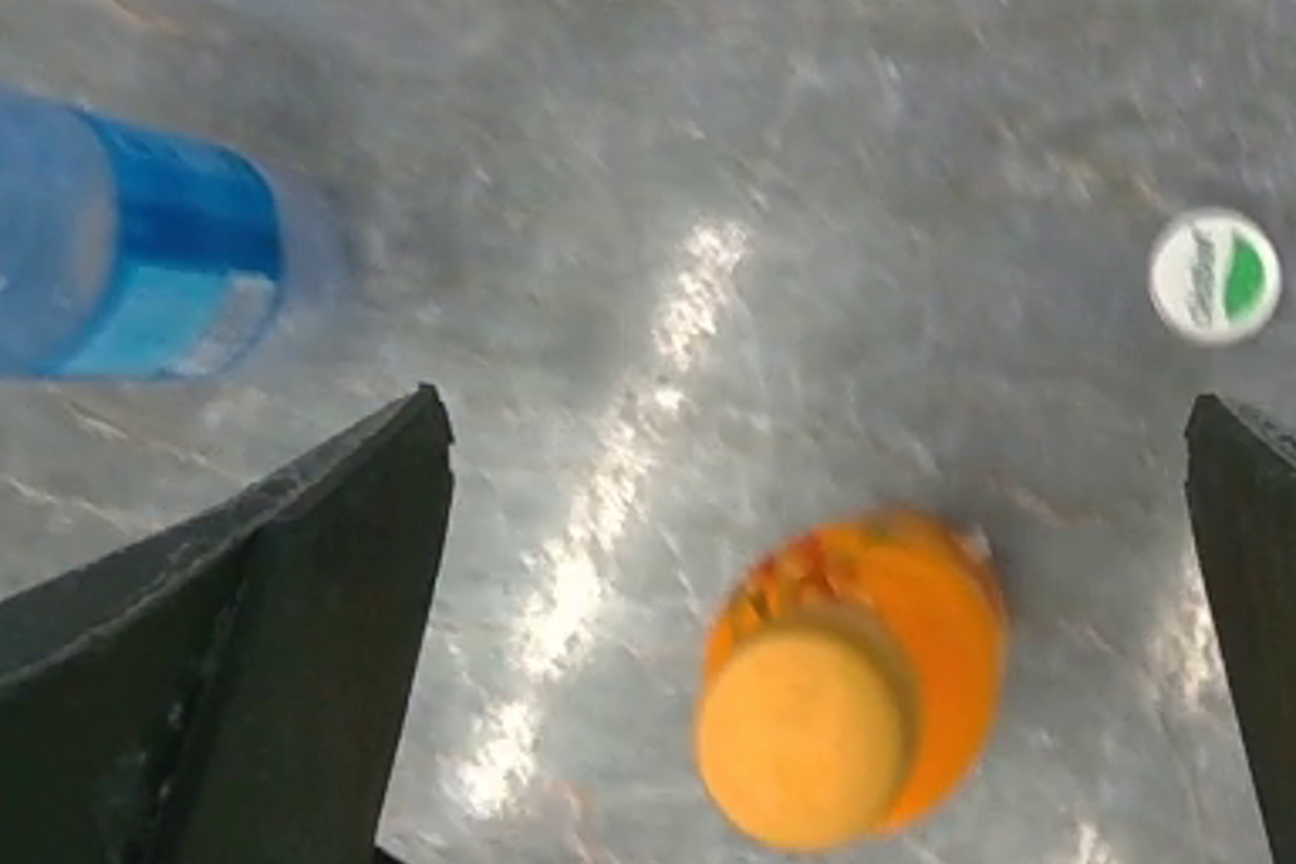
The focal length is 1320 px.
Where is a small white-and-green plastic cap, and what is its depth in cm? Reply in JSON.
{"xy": [1216, 275], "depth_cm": 33.1}
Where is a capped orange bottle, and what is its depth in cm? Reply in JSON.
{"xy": [848, 673], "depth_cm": 22.7}
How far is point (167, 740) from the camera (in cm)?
8.6
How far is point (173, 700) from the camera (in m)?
0.087
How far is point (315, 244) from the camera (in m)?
0.363
